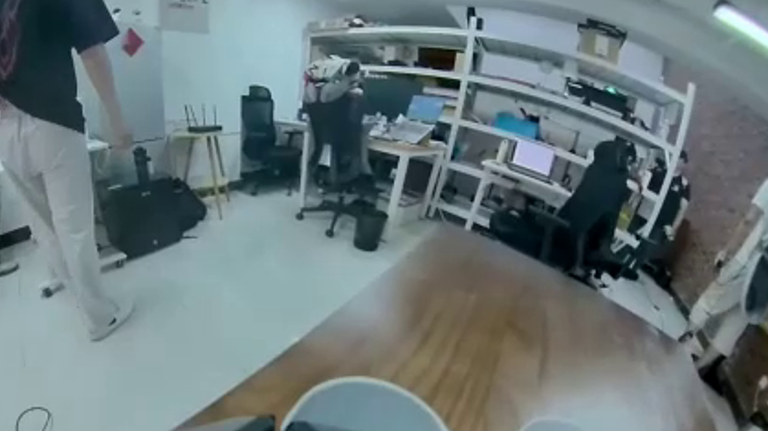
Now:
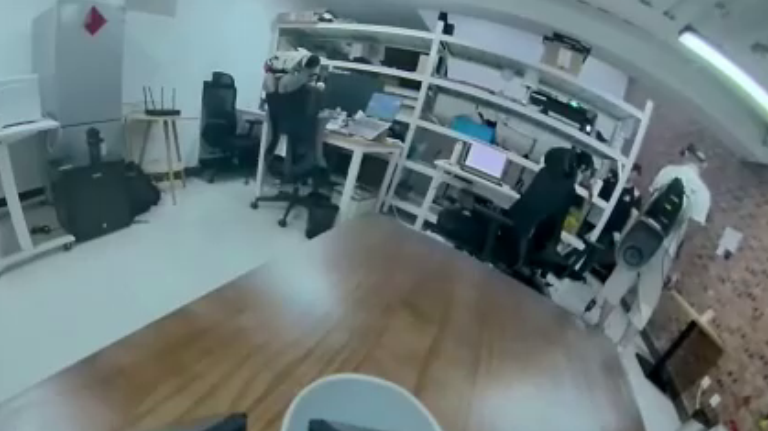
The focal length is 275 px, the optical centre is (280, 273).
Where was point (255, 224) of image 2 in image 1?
[303, 235]
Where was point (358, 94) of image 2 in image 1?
[397, 98]
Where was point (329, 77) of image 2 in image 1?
[365, 83]
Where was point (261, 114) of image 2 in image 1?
[300, 125]
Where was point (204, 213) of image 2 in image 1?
[251, 226]
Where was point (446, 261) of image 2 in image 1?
[530, 273]
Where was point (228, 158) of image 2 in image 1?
[269, 170]
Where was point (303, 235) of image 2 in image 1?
[352, 245]
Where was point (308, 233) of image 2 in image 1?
[357, 243]
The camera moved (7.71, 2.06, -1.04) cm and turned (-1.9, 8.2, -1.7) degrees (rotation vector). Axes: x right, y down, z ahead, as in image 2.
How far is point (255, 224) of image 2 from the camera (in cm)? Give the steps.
Same point in image 1: (303, 235)
Lens distortion: small
Corrected for the turn = (303, 235) rotated by (1.9, -8.2, 1.7) degrees = (265, 226)
Disparity in x = 265 − 255 = 10 px
Pixels from centre = 265 − 280 = -15 px
Depth = (focal length × move right − pixels from centre × move ahead) ÷ disparity = (275 × 7.71 − (-15) × (-1.04)) ÷ 10 = (2120.25 − 15.6) ÷ 10 = 2104.65 ÷ 10 = 210.5 cm
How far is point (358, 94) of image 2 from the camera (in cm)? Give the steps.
Same point in image 1: (397, 98)
Lens distortion: too large to triangulate
Depth by eye ≈ 222.3 cm
